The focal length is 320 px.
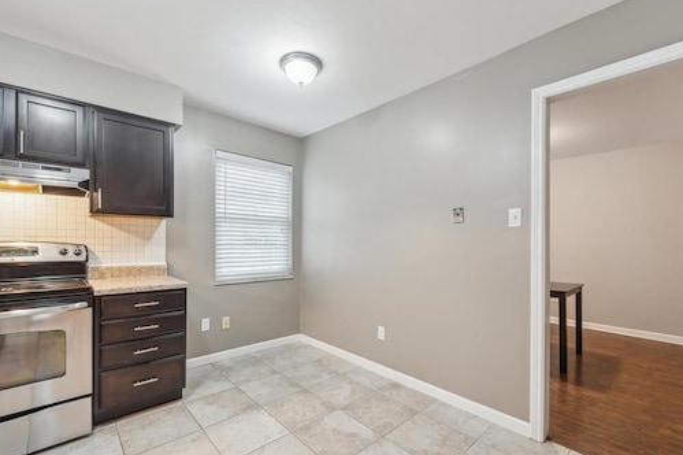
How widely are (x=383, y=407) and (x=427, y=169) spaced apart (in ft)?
6.27

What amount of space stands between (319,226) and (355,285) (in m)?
0.86

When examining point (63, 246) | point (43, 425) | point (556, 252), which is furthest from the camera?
point (556, 252)

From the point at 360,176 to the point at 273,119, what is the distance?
1140mm

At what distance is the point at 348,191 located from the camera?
3469 millimetres

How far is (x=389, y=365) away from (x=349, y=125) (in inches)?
95.6

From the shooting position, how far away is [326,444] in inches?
77.2

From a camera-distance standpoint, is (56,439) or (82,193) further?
(82,193)

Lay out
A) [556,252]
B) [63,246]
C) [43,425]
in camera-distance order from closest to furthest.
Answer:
[43,425] → [63,246] → [556,252]

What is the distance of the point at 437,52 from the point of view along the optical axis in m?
2.27

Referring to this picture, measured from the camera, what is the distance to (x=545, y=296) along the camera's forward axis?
6.66 ft

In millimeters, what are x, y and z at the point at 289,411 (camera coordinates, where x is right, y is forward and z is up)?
(-379, 2335, -1346)

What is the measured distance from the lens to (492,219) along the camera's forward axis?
7.55 ft

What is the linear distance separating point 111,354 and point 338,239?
2196 mm

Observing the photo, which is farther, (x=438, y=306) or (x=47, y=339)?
(x=438, y=306)

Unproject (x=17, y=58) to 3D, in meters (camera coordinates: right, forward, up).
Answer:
(-2.11, 2.12, 1.09)

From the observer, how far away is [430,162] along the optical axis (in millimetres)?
2707

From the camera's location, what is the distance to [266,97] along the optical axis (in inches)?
117

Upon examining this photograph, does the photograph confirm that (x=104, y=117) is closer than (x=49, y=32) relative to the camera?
No

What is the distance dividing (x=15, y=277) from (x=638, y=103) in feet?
17.1

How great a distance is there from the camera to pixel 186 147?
124 inches

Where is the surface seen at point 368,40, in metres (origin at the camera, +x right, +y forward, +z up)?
(0.18, 2.14, 1.21)

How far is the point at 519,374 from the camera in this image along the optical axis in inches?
83.6
